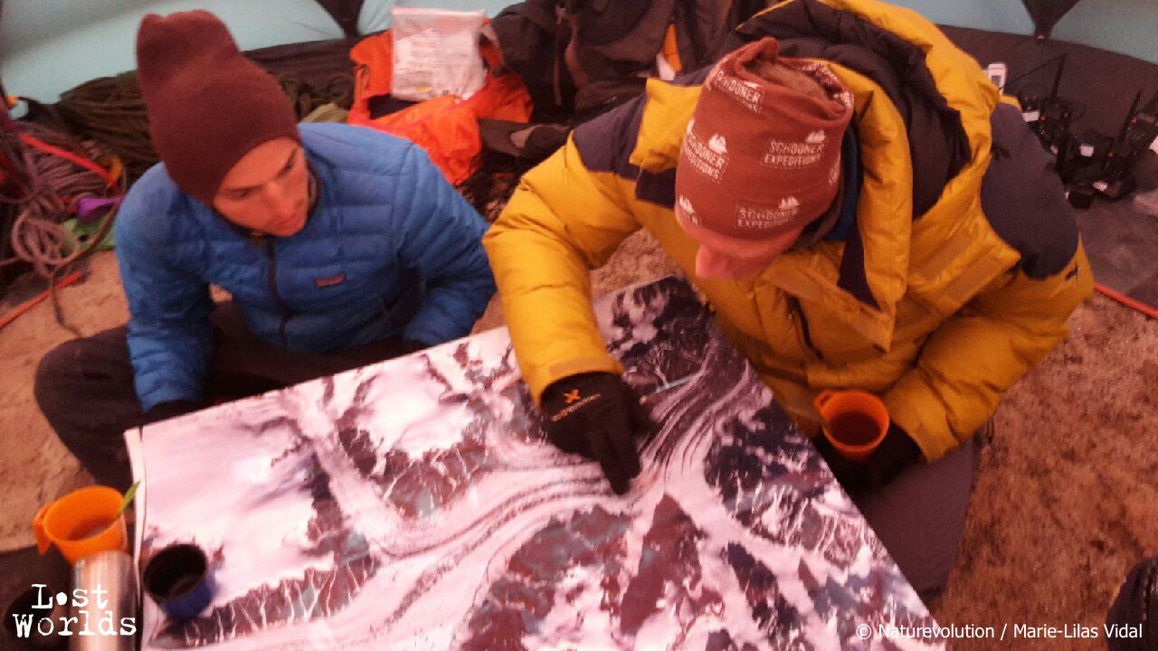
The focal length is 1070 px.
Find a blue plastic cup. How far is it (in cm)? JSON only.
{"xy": [180, 580], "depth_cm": 132.7}
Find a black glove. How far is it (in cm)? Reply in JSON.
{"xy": [598, 423], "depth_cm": 139.4}
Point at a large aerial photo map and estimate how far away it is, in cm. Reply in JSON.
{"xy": [514, 510], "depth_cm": 139.1}
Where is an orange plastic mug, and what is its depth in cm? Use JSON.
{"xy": [82, 523], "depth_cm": 140.7}
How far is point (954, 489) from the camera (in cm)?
159.0
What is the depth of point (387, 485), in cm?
142.5
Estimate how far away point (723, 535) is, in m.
1.348
